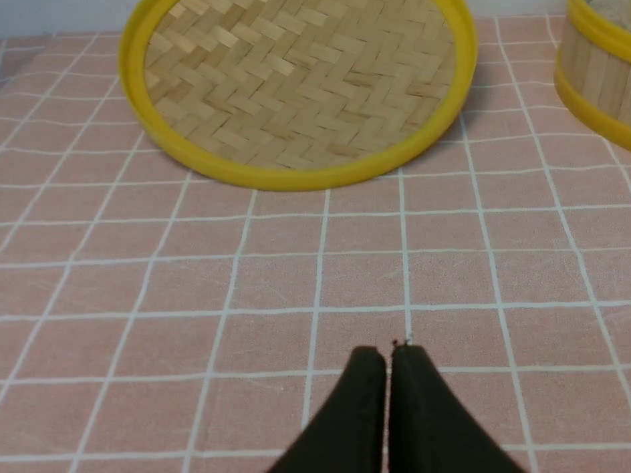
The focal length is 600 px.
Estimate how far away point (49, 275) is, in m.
0.337
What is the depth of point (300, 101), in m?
0.444
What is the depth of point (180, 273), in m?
0.337
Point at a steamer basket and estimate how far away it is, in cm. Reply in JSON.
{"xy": [296, 89], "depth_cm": 45.0}
